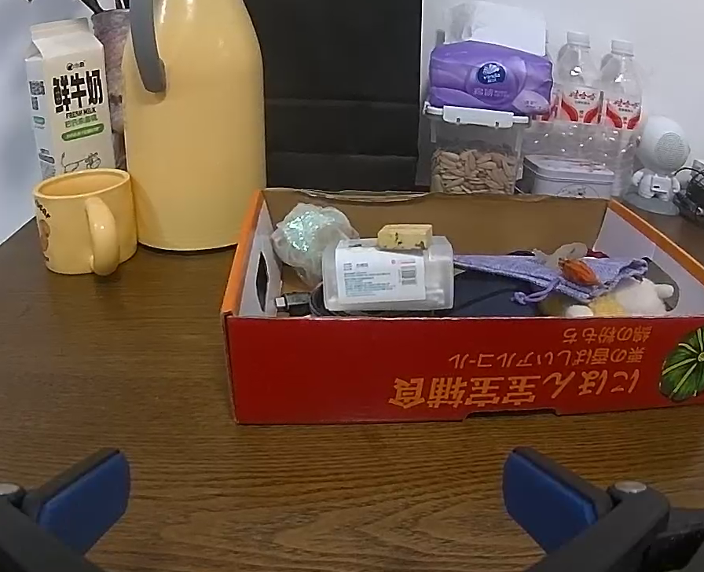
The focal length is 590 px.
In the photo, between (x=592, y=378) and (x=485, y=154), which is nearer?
(x=592, y=378)

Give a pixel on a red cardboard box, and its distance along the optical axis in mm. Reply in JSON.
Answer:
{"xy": [478, 373], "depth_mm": 309}

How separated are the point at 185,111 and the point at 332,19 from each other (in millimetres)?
214

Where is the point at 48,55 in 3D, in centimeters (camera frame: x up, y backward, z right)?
(24.4, -51.7, -31.1)

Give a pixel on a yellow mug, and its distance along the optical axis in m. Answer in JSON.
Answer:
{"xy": [83, 221], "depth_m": 0.470}

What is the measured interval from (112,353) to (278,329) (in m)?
0.162

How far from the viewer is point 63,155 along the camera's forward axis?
56.5 centimetres

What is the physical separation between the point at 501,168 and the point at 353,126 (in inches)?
6.77

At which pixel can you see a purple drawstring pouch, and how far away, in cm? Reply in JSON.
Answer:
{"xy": [549, 275], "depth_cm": 36.6}

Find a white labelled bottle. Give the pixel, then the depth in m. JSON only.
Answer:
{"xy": [388, 275], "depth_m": 0.362}

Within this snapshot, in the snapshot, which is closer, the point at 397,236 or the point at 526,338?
the point at 526,338

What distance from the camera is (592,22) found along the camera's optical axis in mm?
691

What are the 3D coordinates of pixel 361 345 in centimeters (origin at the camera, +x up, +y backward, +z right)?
(-3.0, -29.5, 0.5)

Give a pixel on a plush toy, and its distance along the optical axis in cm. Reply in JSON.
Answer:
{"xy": [632, 298], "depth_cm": 38.5}

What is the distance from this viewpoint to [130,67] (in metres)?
0.476

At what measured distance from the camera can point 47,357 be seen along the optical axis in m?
0.372

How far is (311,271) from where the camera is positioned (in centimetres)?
45.1

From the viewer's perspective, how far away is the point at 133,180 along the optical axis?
52.7 centimetres

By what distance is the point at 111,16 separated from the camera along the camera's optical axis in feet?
1.837

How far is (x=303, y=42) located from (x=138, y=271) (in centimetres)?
30.7

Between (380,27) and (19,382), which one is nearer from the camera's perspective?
(19,382)

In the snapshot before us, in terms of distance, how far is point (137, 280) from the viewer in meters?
0.487
